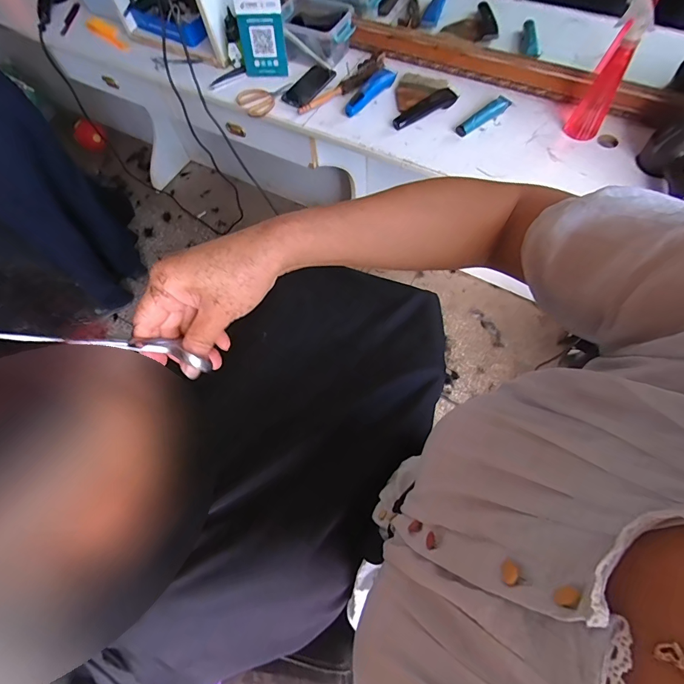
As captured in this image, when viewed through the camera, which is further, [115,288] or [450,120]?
[115,288]

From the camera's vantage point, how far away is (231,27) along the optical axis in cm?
97.1

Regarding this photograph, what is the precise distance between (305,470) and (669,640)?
43.3cm

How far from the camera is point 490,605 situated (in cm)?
18.9

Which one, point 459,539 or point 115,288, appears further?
point 115,288

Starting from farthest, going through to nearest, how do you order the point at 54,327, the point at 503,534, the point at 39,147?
the point at 39,147 > the point at 54,327 > the point at 503,534

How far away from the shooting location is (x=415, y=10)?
1.071 m

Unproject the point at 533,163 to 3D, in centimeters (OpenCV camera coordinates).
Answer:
(42.4, -39.5, 84.7)

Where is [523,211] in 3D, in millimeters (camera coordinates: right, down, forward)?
(136, -97, 286)

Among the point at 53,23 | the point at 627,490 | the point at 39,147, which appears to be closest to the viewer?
the point at 627,490

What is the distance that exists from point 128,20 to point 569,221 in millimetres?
1470

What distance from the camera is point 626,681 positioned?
5.52 inches

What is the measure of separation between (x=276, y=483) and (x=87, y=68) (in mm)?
1521

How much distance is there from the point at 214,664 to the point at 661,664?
0.408 m

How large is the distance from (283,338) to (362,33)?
87.2 cm

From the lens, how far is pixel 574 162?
2.724 feet

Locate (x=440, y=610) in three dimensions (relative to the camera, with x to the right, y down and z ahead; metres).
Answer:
(0.055, 0.149, 0.211)

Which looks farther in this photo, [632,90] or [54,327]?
[632,90]

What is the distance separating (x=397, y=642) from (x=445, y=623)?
0.039 metres

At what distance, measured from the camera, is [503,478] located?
0.231 meters

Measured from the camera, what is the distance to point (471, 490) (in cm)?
24.4

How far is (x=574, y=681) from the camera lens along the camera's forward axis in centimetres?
15.1

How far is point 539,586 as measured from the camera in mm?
177
